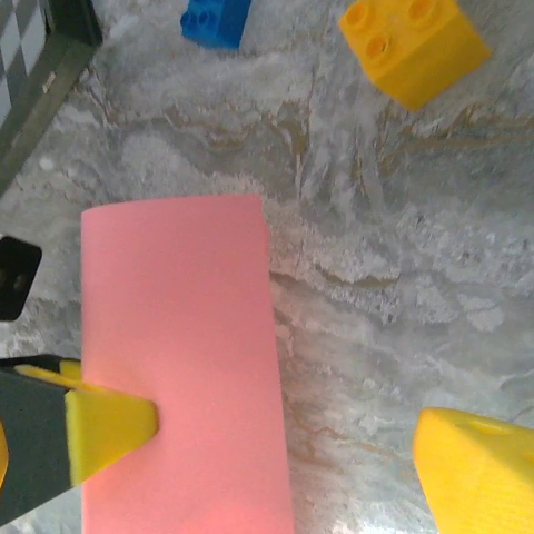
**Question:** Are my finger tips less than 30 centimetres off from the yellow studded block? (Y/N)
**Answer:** Y

